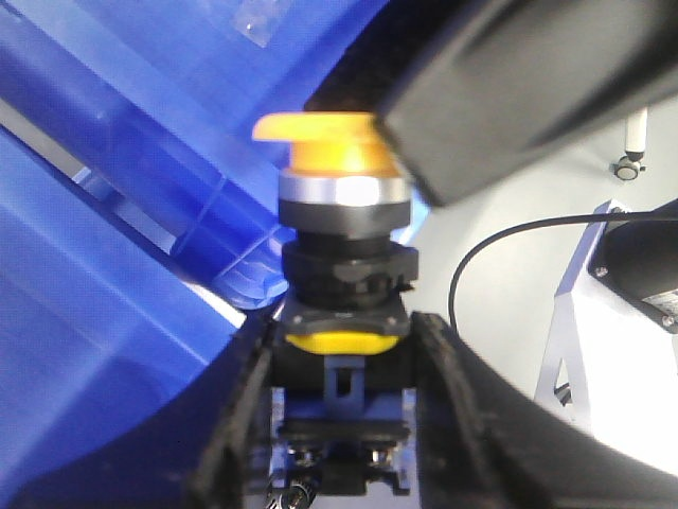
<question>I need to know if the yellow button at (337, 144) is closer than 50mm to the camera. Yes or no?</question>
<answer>No.</answer>
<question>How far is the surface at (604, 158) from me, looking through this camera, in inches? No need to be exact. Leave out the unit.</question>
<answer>61</answer>
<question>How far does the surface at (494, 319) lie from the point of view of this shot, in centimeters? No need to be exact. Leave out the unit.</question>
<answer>129</answer>
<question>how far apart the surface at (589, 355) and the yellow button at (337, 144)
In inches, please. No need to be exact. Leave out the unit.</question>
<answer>17</answer>
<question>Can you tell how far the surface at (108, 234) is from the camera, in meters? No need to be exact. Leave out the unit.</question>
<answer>0.16</answer>
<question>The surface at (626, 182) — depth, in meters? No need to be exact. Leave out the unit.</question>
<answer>1.55</answer>
